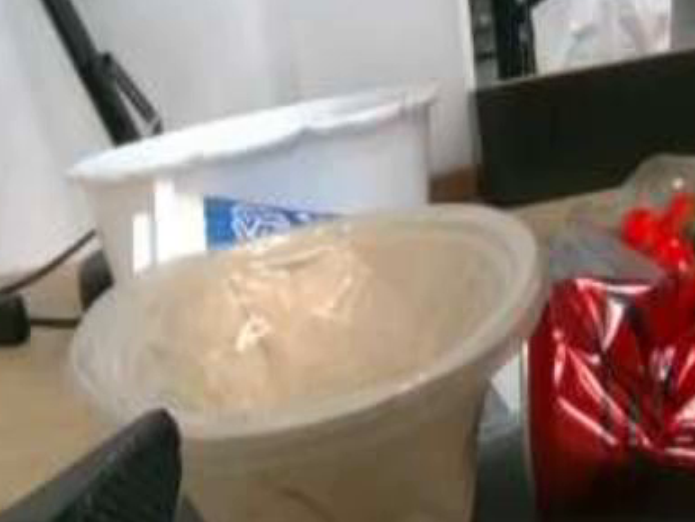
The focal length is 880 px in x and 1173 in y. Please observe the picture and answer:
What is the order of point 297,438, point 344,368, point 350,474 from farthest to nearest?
point 344,368 > point 350,474 > point 297,438

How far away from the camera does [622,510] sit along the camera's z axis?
0.27m

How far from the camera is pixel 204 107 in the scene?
0.83m

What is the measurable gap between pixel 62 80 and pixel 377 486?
0.69m

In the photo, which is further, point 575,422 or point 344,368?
point 344,368

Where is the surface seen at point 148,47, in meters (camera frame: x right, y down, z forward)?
(-0.173, -0.143, 0.832)

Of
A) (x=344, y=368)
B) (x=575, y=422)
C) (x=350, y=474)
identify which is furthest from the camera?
(x=344, y=368)

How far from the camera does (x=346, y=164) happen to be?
464 mm

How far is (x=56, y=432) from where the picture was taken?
455mm

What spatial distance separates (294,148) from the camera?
453 mm

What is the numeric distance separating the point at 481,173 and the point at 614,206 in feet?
0.41

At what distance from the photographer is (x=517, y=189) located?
711 mm

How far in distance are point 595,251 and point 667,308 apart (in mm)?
179

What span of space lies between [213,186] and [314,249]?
89 millimetres

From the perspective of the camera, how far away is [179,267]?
1.173 ft

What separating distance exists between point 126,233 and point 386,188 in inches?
5.39

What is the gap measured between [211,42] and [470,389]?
0.66 meters

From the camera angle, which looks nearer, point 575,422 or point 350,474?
point 350,474

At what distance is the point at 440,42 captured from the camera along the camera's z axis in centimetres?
77.0

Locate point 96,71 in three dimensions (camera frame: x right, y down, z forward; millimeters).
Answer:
(-187, -108, 712)

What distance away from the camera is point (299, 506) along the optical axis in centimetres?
22.0

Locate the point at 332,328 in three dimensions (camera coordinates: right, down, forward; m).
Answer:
(-0.004, 0.021, 0.355)
